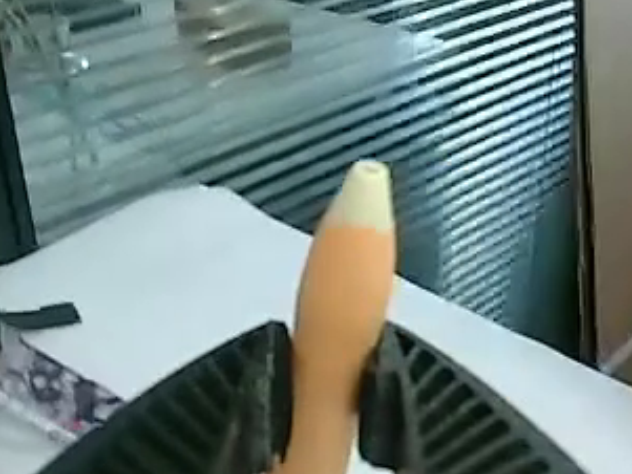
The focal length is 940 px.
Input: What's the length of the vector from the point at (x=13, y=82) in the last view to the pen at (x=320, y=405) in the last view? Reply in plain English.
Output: Best guess: 68.0 centimetres.
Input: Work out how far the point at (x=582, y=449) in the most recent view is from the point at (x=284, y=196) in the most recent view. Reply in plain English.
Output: roughly 52.3 centimetres
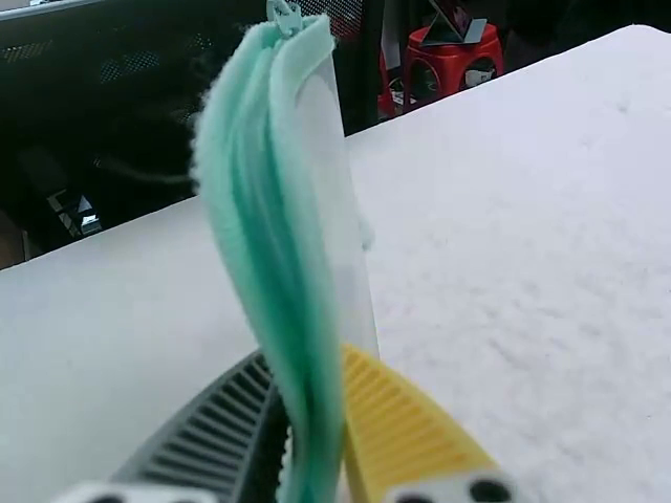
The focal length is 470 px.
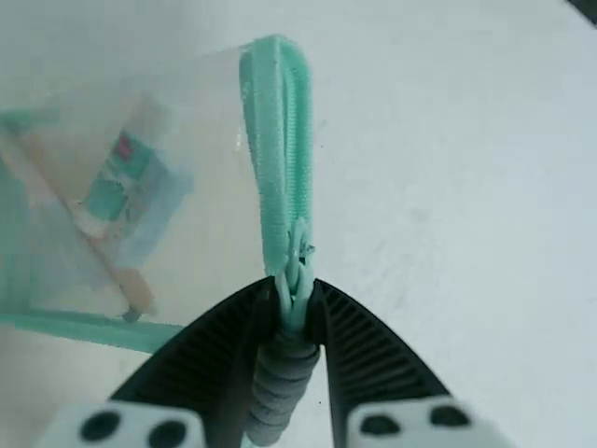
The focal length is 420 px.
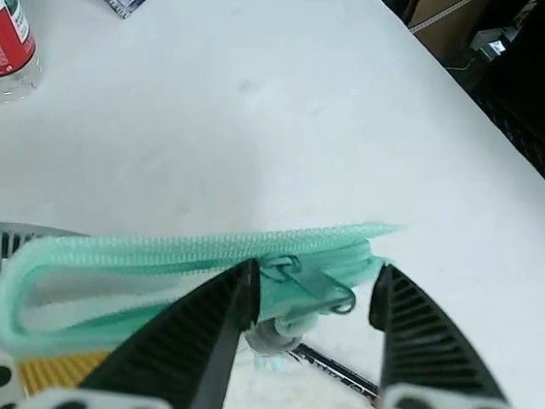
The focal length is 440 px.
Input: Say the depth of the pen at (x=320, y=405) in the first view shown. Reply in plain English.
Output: Somewhere near 13.4 centimetres.
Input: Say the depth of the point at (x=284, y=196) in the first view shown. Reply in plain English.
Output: 99.6 centimetres or so.
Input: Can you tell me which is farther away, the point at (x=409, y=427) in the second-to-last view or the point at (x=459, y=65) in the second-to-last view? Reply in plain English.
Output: The point at (x=459, y=65) in the second-to-last view, it's more distant.
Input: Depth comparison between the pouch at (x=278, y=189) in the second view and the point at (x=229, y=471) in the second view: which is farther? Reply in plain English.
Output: The pouch at (x=278, y=189) in the second view sits farther back.
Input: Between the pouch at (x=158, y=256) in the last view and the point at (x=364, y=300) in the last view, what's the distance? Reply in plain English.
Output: It comes to 24.2 centimetres.
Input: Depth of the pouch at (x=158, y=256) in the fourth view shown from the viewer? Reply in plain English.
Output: 14.1 centimetres or so.
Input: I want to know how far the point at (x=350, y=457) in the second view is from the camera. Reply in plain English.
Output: 10.1 centimetres from the camera.
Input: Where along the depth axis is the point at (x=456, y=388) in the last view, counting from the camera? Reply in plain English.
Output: About 8.3 centimetres.
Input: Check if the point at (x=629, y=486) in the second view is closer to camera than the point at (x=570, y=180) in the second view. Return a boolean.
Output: true
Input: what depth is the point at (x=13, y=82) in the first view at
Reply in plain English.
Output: Approximately 75.4 centimetres.
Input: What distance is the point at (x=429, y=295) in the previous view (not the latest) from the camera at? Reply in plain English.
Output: Close to 34.1 centimetres.
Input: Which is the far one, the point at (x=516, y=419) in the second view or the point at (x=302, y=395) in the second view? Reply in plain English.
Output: It's the point at (x=516, y=419) in the second view.
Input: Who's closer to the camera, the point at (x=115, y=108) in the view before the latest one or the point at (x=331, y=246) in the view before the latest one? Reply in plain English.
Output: The point at (x=115, y=108) in the view before the latest one is nearer.
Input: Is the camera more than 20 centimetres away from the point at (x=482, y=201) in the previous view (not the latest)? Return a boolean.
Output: true
